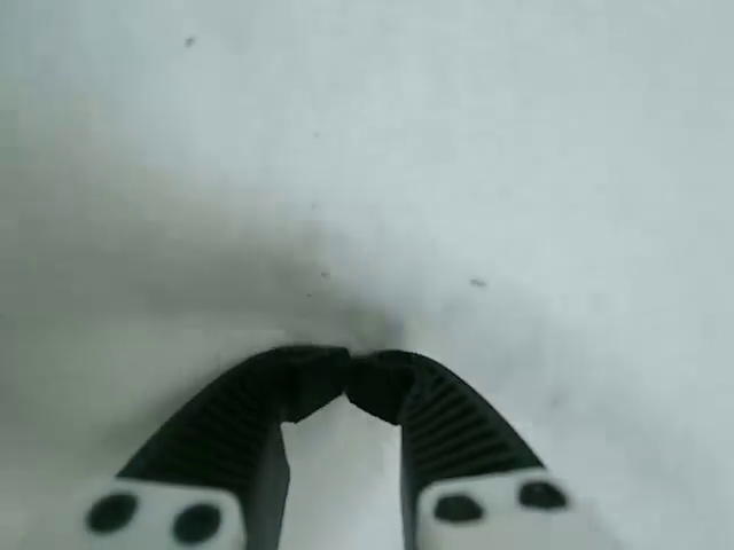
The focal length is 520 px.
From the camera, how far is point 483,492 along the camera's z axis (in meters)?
0.08

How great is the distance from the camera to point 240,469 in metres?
0.09

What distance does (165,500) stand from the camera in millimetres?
74

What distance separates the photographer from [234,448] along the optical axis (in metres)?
0.09

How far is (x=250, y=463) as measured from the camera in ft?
0.29

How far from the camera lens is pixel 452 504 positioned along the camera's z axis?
7.6 cm

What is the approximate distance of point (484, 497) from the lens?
0.252ft
